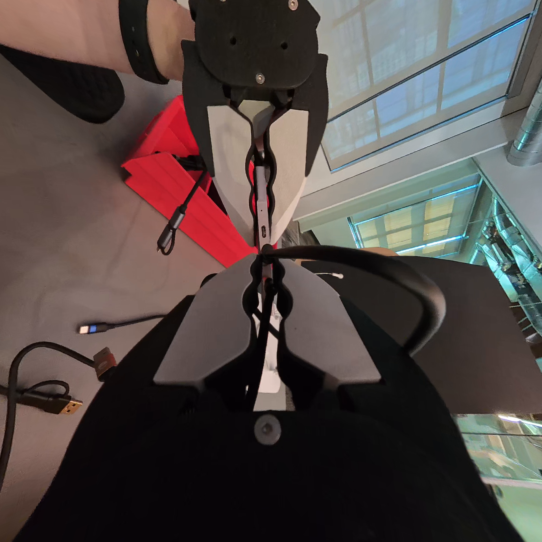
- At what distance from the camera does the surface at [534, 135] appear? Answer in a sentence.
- The depth is 2.24m.
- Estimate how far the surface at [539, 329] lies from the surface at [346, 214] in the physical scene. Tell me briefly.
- ~3.03m
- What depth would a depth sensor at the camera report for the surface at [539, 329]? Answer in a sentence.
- It's roughly 3.11m from the lens.
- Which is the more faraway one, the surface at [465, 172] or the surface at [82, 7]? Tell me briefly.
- Farther: the surface at [465, 172]
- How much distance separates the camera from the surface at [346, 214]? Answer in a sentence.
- I'd say 3.61m.
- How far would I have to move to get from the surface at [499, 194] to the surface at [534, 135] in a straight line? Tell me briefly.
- About 0.56m apart.
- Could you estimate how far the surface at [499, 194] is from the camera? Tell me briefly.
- Looks like 2.52m.
